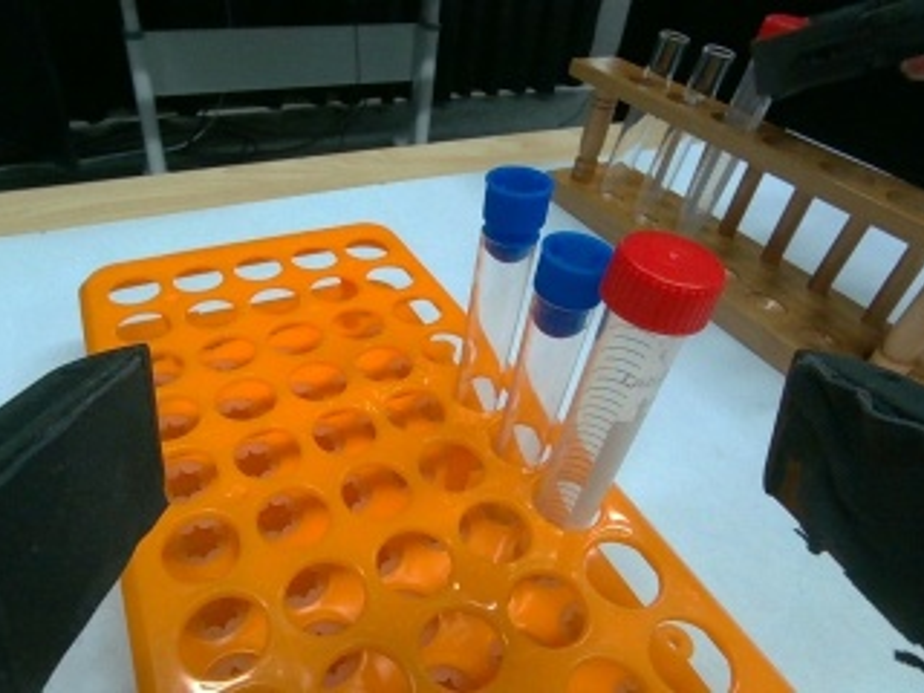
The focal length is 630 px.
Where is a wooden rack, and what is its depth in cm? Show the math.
Pixel: (783, 310)
Edge pixels: (727, 327), (807, 142)
Apparent span = √((807 - 727)² + (327 - 142)²) = 202 px
True span ≈ 9.1 cm
Depth = focal length × true span / apparent span = 630 × 9.1 / 202 = 28.4 cm
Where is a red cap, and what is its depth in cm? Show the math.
Pixel: (662, 287)
Edge pixels: (614, 261), (712, 304)
Apparent span = √((712 - 614)² + (304 - 261)²) = 107 px
True span ≈ 1.9 cm
Depth = focal length × true span / apparent span = 630 × 1.9 / 107 = 11.2 cm
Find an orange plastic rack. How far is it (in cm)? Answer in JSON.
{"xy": [350, 567], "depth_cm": 14.6}
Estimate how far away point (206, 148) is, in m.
1.885
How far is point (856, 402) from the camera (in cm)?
7.0
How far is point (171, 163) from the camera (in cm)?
177.7
